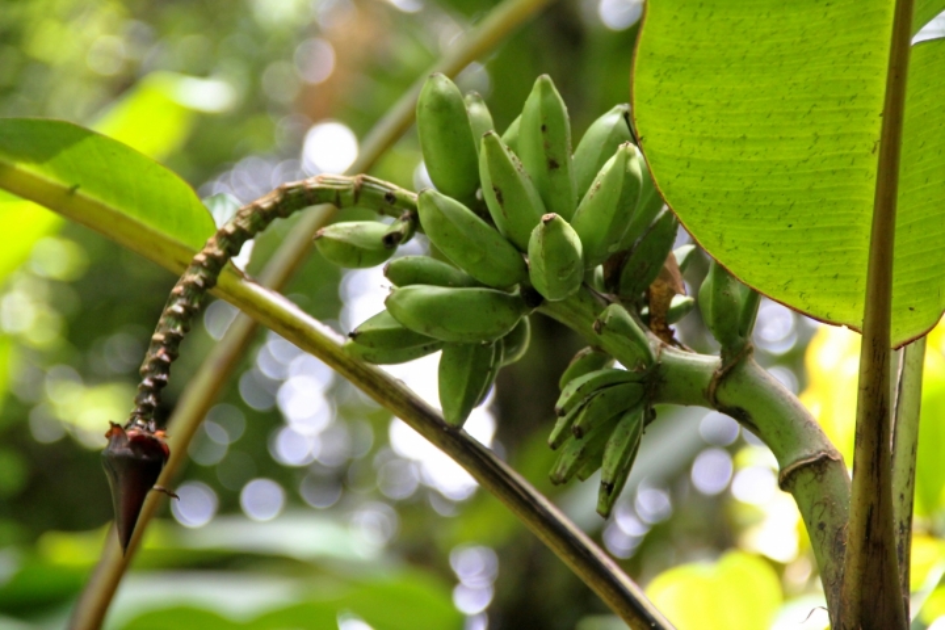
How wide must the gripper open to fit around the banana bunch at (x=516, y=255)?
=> 23.7 centimeters
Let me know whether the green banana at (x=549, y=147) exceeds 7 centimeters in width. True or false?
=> False
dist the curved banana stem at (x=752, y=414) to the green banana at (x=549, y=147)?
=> 23.2 centimeters
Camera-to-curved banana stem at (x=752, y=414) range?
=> 84.7 centimeters
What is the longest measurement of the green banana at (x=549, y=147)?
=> 9.9 centimeters
